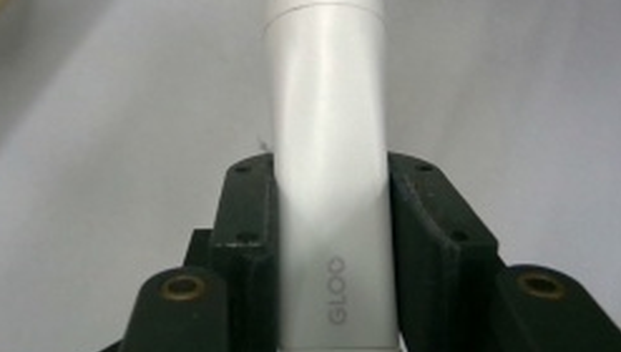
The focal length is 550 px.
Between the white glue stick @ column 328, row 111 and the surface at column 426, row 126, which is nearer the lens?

Between the surface at column 426, row 126 and the white glue stick @ column 328, row 111, the one that comes first in depth is the white glue stick @ column 328, row 111.

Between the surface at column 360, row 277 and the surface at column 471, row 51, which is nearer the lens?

Between the surface at column 471, row 51 and the surface at column 360, row 277, the one that comes first in depth is the surface at column 360, row 277.

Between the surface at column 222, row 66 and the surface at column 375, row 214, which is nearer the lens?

Between the surface at column 375, row 214 and the surface at column 222, row 66, the one that comes first in depth is the surface at column 375, row 214.

